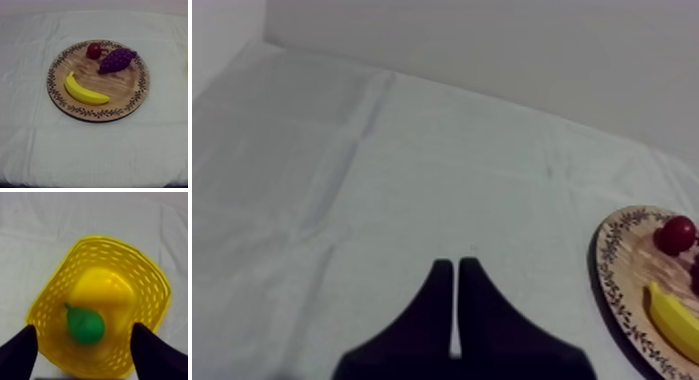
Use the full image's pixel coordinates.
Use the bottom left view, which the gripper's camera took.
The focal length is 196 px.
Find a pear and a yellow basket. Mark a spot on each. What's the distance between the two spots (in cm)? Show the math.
Pear: at (86, 325), depth ≈ 33.0 cm
Yellow basket: at (118, 244), depth ≈ 30.1 cm
Gap across the image ≈ 14.2 cm
Depth gap = 33.0 - 30.1 = 2.9 cm
Total distance = √(gap across the image² + depth gap²) = √(14.2² + 2.9²) = 14.5 cm
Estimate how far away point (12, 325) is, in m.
0.354
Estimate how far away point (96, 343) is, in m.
0.351
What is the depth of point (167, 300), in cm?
29.3
